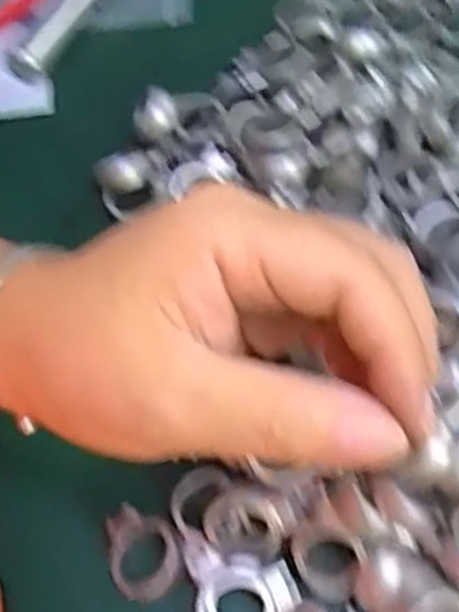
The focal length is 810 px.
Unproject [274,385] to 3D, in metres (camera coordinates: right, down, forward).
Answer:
(0.011, 0.018, 0.189)

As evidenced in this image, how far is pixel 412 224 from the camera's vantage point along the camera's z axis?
31.3cm

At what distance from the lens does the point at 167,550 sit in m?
0.295

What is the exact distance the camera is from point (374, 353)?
0.616ft

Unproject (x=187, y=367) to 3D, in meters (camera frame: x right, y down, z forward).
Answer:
(-0.009, 0.014, 0.188)

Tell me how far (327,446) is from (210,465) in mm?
129

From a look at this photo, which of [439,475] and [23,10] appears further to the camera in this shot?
[23,10]

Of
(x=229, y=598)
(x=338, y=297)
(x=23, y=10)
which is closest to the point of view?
(x=338, y=297)

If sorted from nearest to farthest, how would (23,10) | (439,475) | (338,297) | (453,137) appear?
(338,297) → (439,475) → (453,137) → (23,10)

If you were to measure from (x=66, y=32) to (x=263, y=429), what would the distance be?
0.976 feet

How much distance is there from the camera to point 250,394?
0.189 meters

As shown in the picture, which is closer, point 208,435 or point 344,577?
point 208,435

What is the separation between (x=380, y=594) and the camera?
276 millimetres

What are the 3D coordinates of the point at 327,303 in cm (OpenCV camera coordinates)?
(2.3, -0.1, 19.1)

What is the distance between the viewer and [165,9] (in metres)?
0.458

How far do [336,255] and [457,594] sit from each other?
5.50 inches

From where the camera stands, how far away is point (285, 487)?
0.286 meters

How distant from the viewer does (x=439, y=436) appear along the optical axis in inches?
10.30

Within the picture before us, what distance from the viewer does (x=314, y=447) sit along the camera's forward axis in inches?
7.46

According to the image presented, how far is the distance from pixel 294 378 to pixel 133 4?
12.51 inches

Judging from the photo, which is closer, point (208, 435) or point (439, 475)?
point (208, 435)
